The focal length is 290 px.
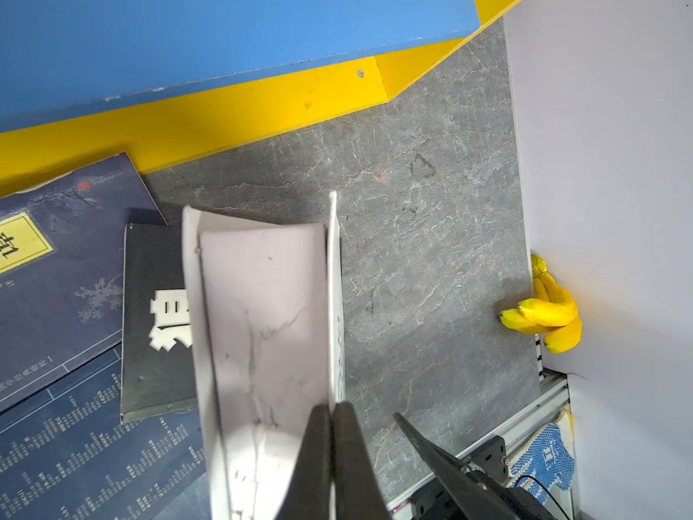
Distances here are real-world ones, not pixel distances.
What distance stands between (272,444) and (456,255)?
42.1cm

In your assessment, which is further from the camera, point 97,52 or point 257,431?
point 97,52

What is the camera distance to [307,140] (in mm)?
339

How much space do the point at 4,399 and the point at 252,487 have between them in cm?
25.4

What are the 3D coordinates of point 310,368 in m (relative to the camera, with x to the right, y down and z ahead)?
(-0.012, 0.032, 0.093)

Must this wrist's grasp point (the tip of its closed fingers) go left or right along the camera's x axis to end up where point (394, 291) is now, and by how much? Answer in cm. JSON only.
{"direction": "right", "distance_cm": 7.1}

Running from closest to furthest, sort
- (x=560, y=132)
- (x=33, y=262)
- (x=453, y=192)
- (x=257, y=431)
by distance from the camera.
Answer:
(x=257, y=431), (x=33, y=262), (x=453, y=192), (x=560, y=132)

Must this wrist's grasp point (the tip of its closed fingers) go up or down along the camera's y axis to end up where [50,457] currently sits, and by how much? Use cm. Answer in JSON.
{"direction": "down", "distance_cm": 9.2}

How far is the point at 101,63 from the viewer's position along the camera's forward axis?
13.1 centimetres

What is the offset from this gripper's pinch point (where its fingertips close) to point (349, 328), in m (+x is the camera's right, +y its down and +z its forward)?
(0.011, 0.030, 0.273)

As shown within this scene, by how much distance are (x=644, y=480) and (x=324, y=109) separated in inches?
31.22

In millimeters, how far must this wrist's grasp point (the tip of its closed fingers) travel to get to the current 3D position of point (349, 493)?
35

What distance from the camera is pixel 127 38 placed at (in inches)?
5.36

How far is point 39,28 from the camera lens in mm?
119

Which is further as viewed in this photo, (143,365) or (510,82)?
(510,82)

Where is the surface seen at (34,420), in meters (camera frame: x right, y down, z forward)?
(-0.242, 0.116, 0.210)

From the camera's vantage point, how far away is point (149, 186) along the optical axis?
0.26 m

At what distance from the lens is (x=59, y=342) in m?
0.22

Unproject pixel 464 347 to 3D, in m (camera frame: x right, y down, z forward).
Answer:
(0.183, 0.127, 0.472)

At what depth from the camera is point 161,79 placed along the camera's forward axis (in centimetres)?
14.4

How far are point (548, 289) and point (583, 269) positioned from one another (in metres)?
0.06

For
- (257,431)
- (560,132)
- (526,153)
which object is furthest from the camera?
(526,153)

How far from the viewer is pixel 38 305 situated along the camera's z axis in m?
0.21

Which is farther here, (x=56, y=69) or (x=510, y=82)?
(x=510, y=82)

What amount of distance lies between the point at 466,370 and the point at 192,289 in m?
0.47

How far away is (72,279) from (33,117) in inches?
5.76

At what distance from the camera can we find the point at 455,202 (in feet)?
1.52
